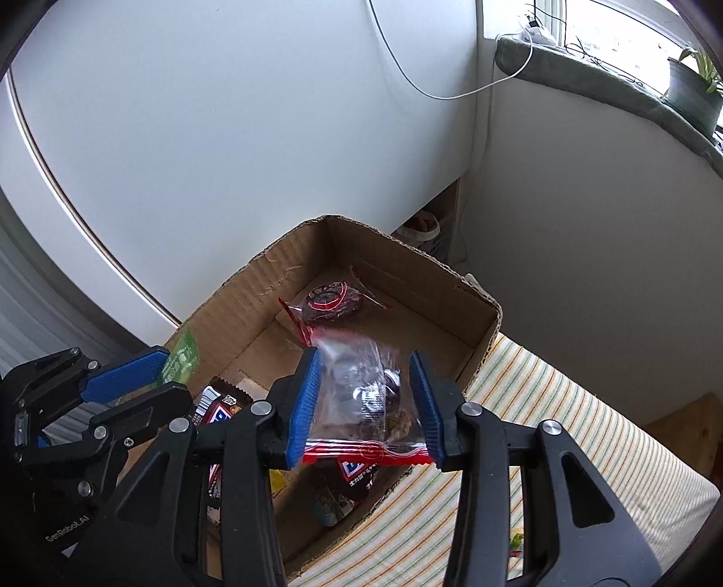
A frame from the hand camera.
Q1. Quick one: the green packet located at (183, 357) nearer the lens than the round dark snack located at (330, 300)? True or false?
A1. True

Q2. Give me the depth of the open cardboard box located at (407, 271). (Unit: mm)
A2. 198

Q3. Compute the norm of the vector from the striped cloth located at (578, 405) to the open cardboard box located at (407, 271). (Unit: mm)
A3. 180

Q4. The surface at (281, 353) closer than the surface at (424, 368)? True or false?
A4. False

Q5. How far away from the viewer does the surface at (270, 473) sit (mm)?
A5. 122

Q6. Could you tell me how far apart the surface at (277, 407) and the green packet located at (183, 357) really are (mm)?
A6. 65

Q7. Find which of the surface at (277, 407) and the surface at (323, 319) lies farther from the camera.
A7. surface at (323, 319)

